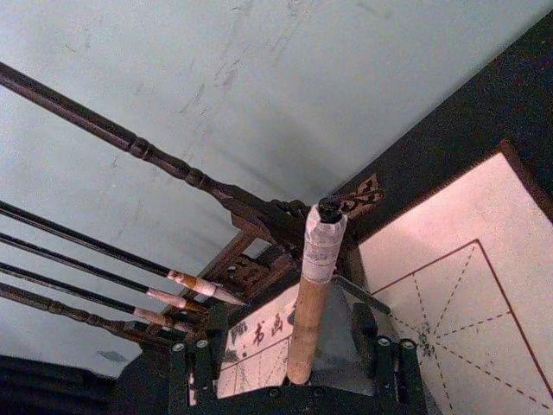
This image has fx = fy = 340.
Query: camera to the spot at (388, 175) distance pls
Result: About 32.3 centimeters
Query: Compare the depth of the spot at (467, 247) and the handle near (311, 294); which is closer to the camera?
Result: The handle near (311, 294)
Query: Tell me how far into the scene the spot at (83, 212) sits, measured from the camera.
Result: About 44.0 centimeters
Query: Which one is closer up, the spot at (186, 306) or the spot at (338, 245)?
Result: The spot at (338, 245)
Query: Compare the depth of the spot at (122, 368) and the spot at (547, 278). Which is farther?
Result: The spot at (122, 368)
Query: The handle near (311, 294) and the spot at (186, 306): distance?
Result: About 22.0 centimeters
